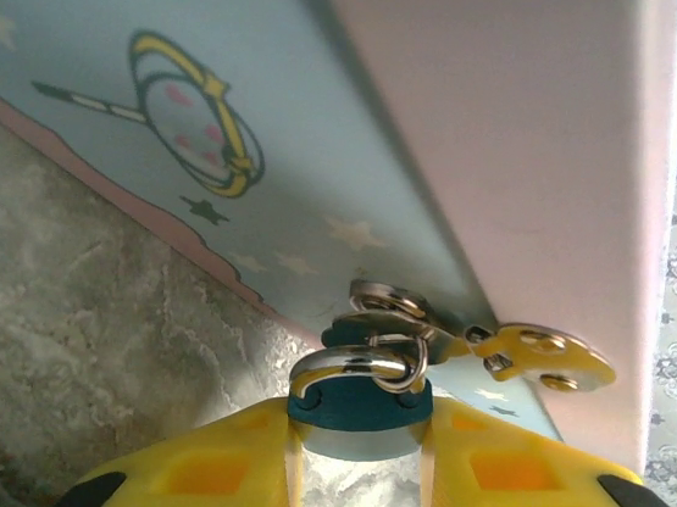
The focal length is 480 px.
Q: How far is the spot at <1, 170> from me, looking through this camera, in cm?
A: 6.5
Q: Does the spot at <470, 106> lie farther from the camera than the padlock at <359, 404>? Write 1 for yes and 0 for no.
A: 0
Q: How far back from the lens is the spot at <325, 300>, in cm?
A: 9.0
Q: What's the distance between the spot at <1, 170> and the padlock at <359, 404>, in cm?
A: 6.5
